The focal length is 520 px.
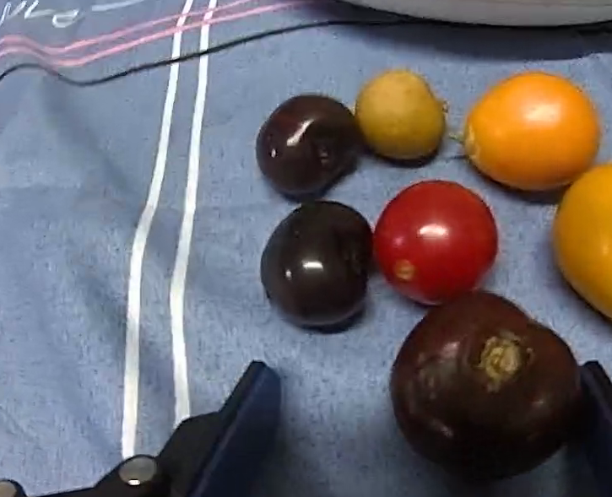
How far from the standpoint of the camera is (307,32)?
19.9 cm

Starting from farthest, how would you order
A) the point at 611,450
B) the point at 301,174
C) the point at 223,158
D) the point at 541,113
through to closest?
the point at 223,158, the point at 301,174, the point at 541,113, the point at 611,450

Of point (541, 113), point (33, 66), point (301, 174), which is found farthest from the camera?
point (33, 66)

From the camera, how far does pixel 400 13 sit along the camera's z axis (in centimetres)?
19.7

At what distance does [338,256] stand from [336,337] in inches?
0.87

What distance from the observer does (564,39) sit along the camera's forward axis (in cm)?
17.6

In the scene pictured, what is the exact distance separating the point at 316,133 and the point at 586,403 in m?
0.100

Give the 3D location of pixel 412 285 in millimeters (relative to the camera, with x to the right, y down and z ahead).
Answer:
(24, 9, 117)

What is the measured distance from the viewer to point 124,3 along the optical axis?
24.5 cm

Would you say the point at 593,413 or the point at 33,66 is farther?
the point at 33,66

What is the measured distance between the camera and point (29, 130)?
18.0 cm

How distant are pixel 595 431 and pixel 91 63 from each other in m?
0.240

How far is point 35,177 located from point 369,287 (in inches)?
4.85

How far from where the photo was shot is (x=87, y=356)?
0.133 m

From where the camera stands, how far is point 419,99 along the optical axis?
145 mm

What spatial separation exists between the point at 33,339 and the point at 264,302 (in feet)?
0.242

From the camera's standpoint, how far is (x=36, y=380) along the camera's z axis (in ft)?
0.438

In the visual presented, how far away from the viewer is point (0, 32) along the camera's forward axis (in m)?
0.248

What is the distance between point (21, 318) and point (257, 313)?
7.9cm

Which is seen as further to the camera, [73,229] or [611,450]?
[73,229]

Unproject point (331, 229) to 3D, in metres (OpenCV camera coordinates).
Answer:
(0.006, -0.004, 0.123)

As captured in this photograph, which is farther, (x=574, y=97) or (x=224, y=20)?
(x=224, y=20)

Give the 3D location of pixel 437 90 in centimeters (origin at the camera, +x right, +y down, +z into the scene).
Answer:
(4.5, -5.6, 17.2)
